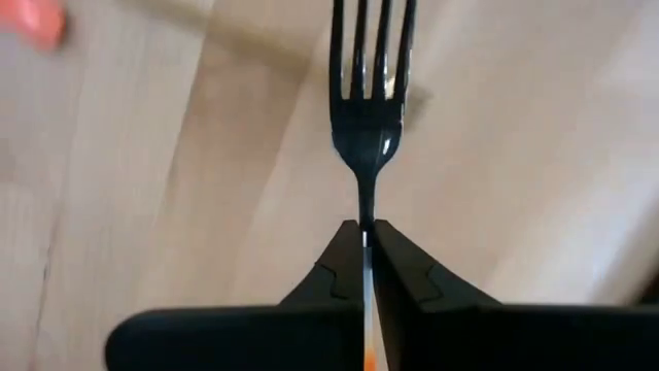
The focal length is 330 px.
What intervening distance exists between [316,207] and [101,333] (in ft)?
0.475

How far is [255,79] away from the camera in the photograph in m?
0.161

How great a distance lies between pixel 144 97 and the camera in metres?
0.158

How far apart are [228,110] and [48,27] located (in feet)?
0.272

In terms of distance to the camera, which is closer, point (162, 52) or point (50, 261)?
point (162, 52)

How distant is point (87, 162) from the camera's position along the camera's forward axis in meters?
0.164

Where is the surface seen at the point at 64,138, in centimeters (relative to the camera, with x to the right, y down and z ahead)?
(-12.7, -2.2, 16.0)

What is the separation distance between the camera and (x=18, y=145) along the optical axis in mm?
159

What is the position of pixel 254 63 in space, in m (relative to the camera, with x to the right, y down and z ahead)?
(-0.035, -0.057, 0.159)

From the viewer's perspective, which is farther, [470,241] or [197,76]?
[470,241]

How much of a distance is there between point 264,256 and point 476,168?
0.129 m

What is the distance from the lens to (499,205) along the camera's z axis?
0.194 m

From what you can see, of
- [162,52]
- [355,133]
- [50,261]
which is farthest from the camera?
[50,261]

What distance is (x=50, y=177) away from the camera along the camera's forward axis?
16.4 cm

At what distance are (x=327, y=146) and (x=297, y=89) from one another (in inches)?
1.29

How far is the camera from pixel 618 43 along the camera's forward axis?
174mm

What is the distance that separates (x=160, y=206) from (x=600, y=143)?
247 mm

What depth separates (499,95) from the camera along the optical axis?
17.6 centimetres

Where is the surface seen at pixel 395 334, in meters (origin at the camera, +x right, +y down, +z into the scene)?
(0.015, 0.032, 0.071)

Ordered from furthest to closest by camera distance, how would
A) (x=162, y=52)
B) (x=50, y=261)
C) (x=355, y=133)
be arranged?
(x=50, y=261) → (x=162, y=52) → (x=355, y=133)

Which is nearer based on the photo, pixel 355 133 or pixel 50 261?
pixel 355 133

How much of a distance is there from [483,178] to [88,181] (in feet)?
0.689

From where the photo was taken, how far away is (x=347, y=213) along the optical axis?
0.186m
